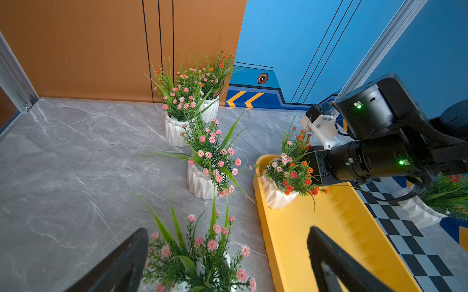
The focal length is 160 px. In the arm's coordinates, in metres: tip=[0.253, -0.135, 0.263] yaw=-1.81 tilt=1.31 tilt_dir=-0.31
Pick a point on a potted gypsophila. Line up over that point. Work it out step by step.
Potted gypsophila: pixel (194, 266)
Going straight down, the gripper lands at: (199, 284)
Error right in the image ~ -0.009 m
Error up in the image ~ 0.014 m
Image right, in the arm's axes = (cos(yaw), sin(yaw)) = (cos(-1.81), sin(-1.81)) = (-0.237, -0.972)
Image up, in the arm's axes = (-sin(yaw), cos(yaw)) = (0.972, -0.237)
Move = error right * image right + error up * image up = -0.009 * (-0.237, -0.972) + 0.014 * (0.972, -0.237) = (0.016, 0.005) m
Target = tip + move = (0.253, -0.135) + (0.016, 0.005) = (0.269, -0.130) m
Length of the move = sqrt(0.016**2 + 0.005**2) = 0.017 m
Lined up before moving (within 0.02 m)? 0.017 < 0.02, so yes
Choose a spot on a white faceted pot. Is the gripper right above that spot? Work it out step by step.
White faceted pot: pixel (173, 126)
Going straight down, the gripper lands at: (199, 284)
Error right in the image ~ -0.102 m
Error up in the image ~ 0.300 m
Image right, in the arm's axes = (cos(yaw), sin(yaw)) = (cos(-1.81), sin(-1.81)) = (-0.237, -0.972)
Image up, in the arm's axes = (-sin(yaw), cos(yaw)) = (0.972, -0.237)
Move = error right * image right + error up * image up = -0.102 * (-0.237, -0.972) + 0.300 * (0.972, -0.237) = (0.316, 0.028) m
Target = tip + move = (0.253, -0.135) + (0.316, 0.028) = (0.569, -0.107) m
Length of the move = sqrt(0.316**2 + 0.028**2) = 0.317 m
Lined up (within 0.02 m)? 0.317 >= 0.02, so no
